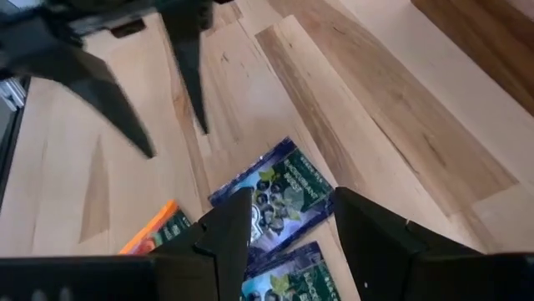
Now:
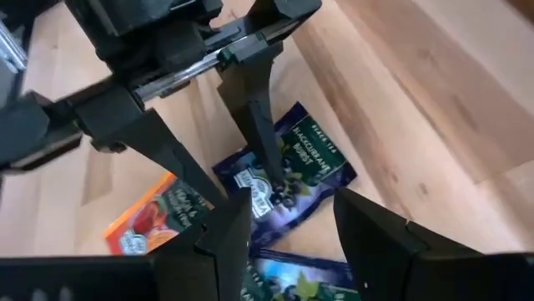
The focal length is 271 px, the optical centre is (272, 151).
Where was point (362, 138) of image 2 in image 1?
[345, 175]
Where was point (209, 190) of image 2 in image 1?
hidden
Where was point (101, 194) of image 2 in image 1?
[98, 230]
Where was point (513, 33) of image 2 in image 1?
[472, 80]
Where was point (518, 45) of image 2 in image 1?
[476, 91]
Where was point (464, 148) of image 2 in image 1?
[435, 183]
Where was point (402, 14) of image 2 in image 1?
[377, 61]
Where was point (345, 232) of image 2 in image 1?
on the gripper
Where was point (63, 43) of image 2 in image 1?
hidden
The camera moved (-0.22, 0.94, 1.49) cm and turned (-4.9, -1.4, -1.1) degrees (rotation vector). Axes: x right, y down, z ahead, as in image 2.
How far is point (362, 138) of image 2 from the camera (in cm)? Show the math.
Match in image 1: (345, 175)
Lens distortion: small
Corrected for the turn = (345, 175) rotated by (4.9, 1.4, 1.1) degrees = (352, 153)
Parallax in y = 153 - 138 = 15 px
Pixels from centre = 153 - 151 = 2 px
Depth = (focal length * move down - pixels from centre * move ahead) / parallax = (271 * 0.94 - 2 * 1.49) / 15 = (254.74 - 2.98) / 15 = 251.76 / 15 = 16.8 cm
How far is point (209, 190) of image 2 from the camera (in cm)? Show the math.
Match in image 1: hidden, so can't triangulate
Depth by eye ~ 15.2 cm
